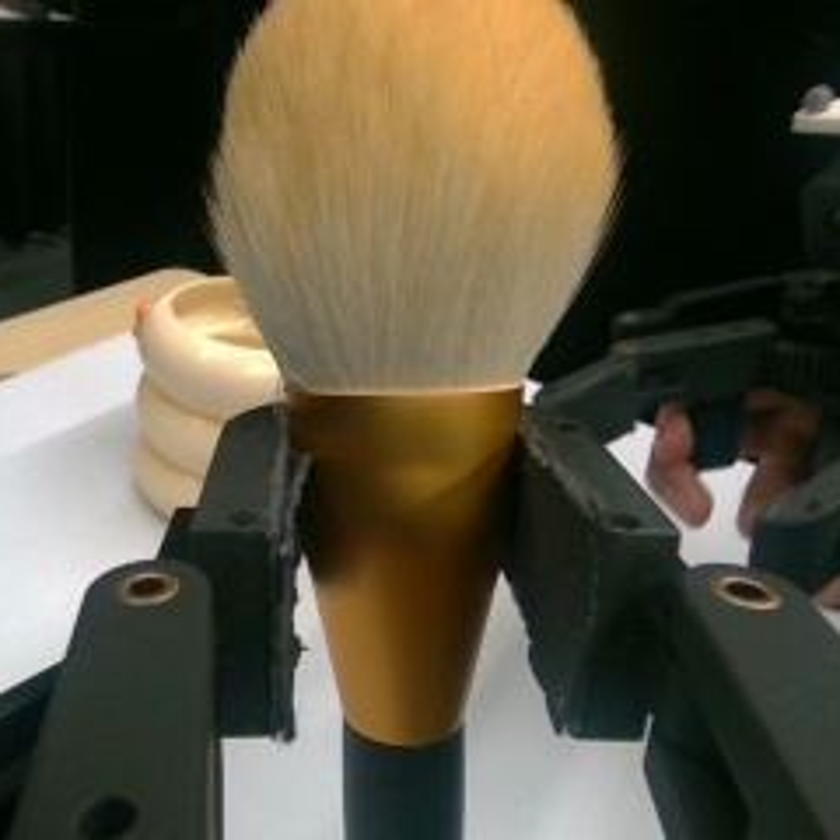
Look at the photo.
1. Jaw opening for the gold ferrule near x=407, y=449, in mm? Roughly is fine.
~23 millimetres
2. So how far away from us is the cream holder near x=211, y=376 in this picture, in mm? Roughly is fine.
~313 millimetres
